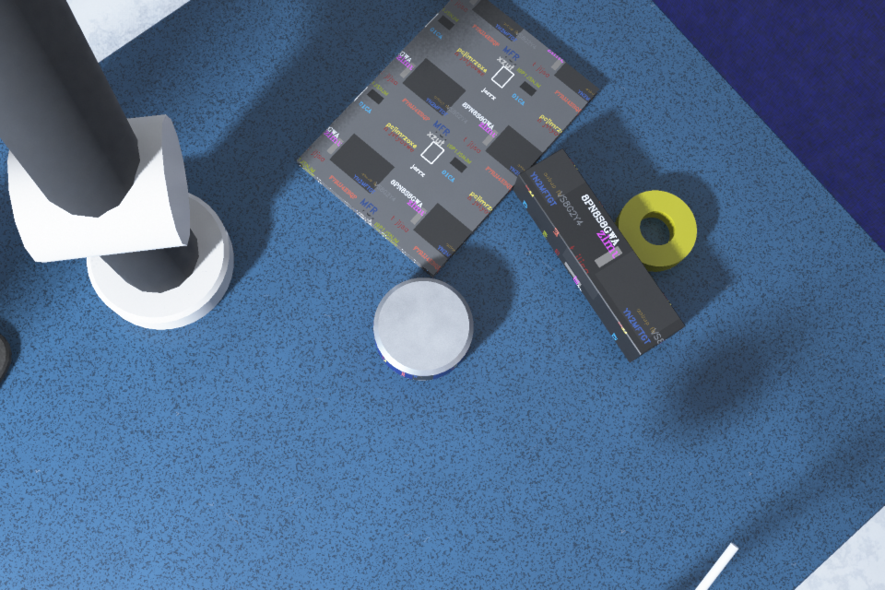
Operator: how far the can at (423,328) from point (191,159)
(in inches)
Robot: It comes to 10.5 inches.
Operator: Taking point (184,227) as the closer one, how much farther is the box at (596,255)? (in inches)
Robot: About 6.2 inches further away.
Operator: Give the depth of the can at (423,328) relative to the camera. (in inches)
Robot: The can at (423,328) sits about 34.1 inches away.
Operator: Can you tell how far point (120,100) is from the camera? (in inches)
Robot: About 36.8 inches.
Operator: So how far away from us is point (191,159) in this picture? (in inches)
Robot: 36.5 inches, roughly.
Operator: Is point (628,349) set back farther from the camera than point (821,105)?
Robot: No
Operator: Does point (543,2) sit beyond the 70 inches mark from the camera?
Robot: No
Operator: Say the depth of point (635,124). (in inches)
Robot: The camera is 37.6 inches from point (635,124).
